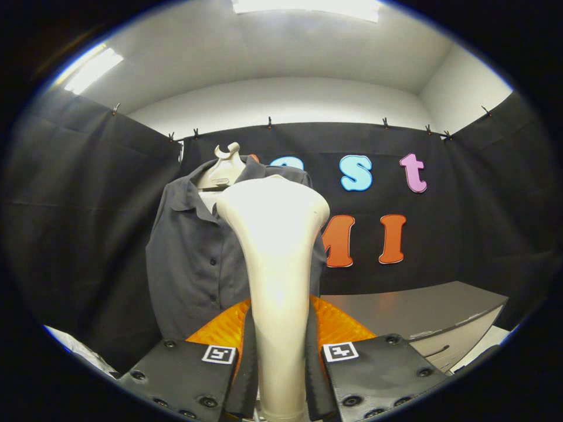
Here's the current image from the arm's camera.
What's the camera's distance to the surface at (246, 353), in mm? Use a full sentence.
The surface at (246, 353) appears at a camera distance of 64 mm.
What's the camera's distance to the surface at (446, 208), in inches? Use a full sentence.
In this image, the depth of the surface at (446, 208) is roughly 37.6 in.
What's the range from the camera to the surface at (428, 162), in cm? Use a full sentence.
The estimated depth of the surface at (428, 162) from the camera is 105.2 cm.
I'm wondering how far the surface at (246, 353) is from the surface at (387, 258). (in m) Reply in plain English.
Straight-line distance, the surface at (387, 258) to the surface at (246, 353): 1.169 m.
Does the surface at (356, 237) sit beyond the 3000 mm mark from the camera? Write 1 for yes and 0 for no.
0
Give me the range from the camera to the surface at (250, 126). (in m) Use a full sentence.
The camera is separated from the surface at (250, 126) by 1.385 m.
